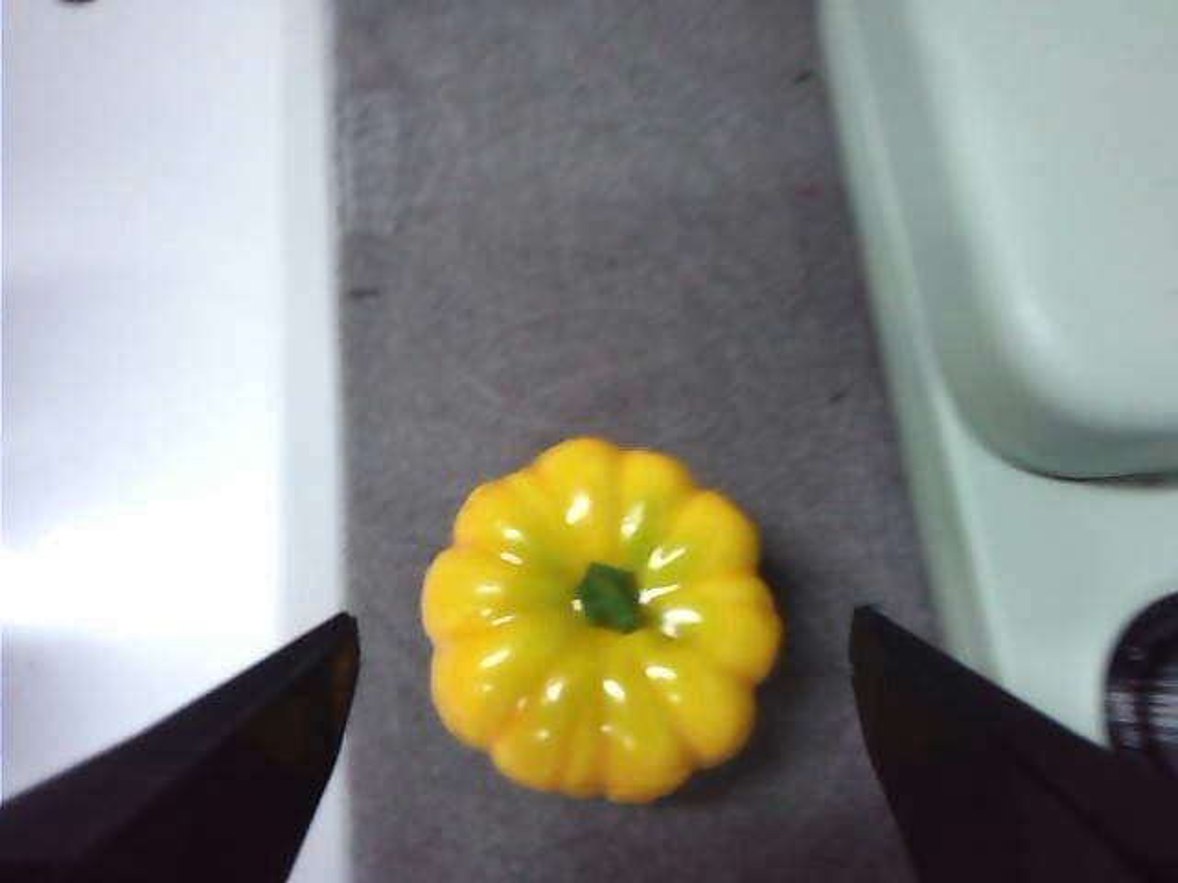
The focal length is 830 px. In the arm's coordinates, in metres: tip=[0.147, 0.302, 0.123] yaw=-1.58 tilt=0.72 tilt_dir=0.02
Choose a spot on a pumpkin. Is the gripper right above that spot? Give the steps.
Pumpkin: pixel (602, 617)
Where the gripper would land: (610, 657)
Offset right in the picture ≈ -0.001 m
Offset up in the picture ≈ 0.008 m
Picture right, in the arm's axes = (cos(yaw), sin(yaw)) = (cos(-1.58), sin(-1.58)) = (-0.009, -1.000)
Picture up, in the arm's axes = (-sin(yaw), cos(yaw)) = (1.000, -0.009)
Move = offset right · picture right + offset up · picture up = -0.001 · (-0.009, -1.000) + 0.008 · (1.000, -0.009) = (0.008, 0.001) m
Goal = tip + move = (0.147, 0.302) + (0.008, 0.001) = (0.155, 0.303) m
Length of the move = √(0.008² + 0.001²) = 0.008 m
Lined up (within 0.02 m)? 0.008 < 0.02, so yes
